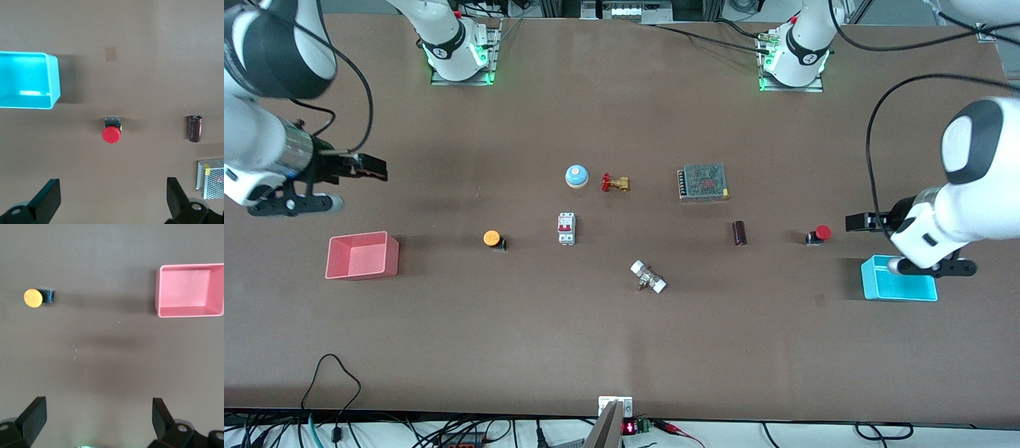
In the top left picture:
Robot: what's my move to the cyan box @ 17,79 in my own frame, on all axes? In centimeters, please.

24.1 cm left, 11.9 cm up and 26.2 cm forward

From the wrist camera's point of view, how high or low is the red button @ 111,131 relative to the gripper's aim? In centimeters, please.

0.6 cm up

Can you see if the red button @ 111,131 is left of the fingertips?

Yes

Robot self-check: advance 50 cm in gripper direction; still short of the red button @ 111,131?

No

